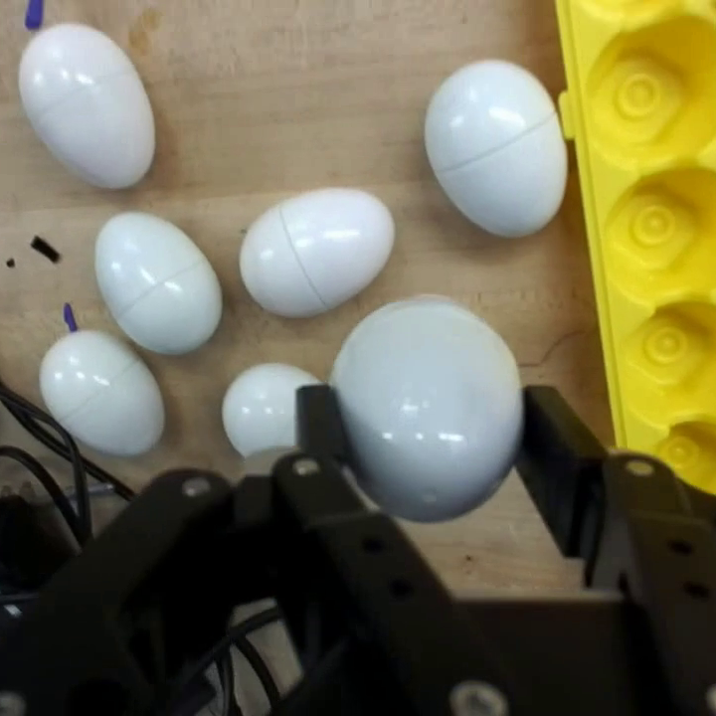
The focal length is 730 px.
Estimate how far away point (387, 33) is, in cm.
27.7
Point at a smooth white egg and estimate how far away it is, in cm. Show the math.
Position in the image: (154, 271)
Edges: (113, 218), (199, 346)
Size in pixels = √((199 − 113)² + (346 − 218)²) = 154 px
Real size ≈ 6.1 cm
Depth = focal length × real size / size in pixels = 730 × 6.1 / 154 = 28.9 cm
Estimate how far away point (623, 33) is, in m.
0.235
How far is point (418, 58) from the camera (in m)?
0.278
